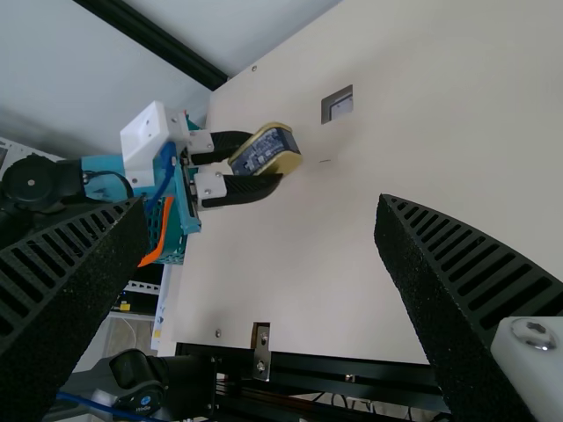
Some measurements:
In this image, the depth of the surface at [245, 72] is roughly 79.7 centimetres.
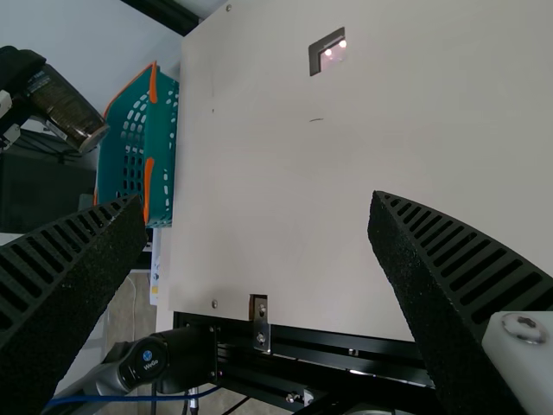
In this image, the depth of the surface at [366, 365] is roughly 39.4 centimetres.
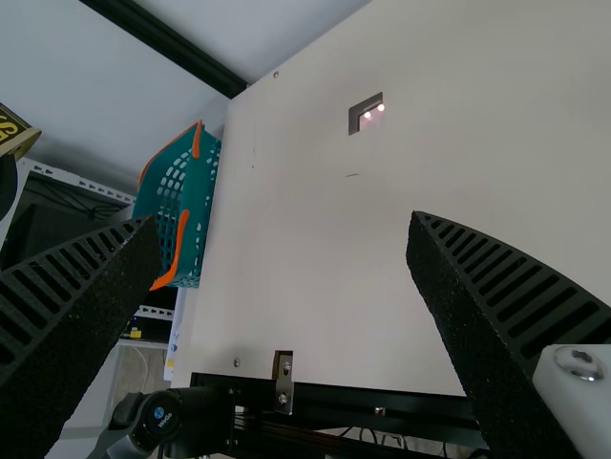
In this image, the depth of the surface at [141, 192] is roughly 98.8 centimetres.
